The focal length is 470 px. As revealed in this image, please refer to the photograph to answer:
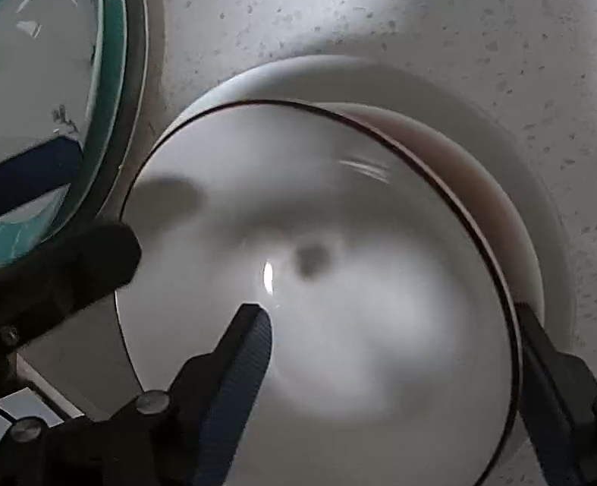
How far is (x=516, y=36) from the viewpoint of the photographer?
0.17 meters

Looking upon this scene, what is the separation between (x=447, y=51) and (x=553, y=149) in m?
0.06

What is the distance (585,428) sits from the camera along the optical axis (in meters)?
0.07

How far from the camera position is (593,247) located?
168mm

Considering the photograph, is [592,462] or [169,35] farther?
[169,35]

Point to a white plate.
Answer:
(485, 141)

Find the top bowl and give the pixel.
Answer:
[351, 336]

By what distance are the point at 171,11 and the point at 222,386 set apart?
0.21m

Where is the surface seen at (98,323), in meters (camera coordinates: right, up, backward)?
(-0.127, -0.052, -0.273)

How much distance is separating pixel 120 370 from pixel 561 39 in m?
0.30

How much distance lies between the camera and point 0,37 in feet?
0.86

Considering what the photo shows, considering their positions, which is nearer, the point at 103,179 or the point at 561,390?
the point at 561,390

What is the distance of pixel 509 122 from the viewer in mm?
174

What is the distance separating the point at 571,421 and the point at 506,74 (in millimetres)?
151

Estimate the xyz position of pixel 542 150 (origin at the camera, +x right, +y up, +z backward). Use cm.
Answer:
(10.0, 3.7, -17.0)

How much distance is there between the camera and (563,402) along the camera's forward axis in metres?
0.07

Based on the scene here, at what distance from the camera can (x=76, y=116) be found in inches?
9.38

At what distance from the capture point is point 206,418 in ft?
0.27

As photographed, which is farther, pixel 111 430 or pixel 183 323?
pixel 183 323
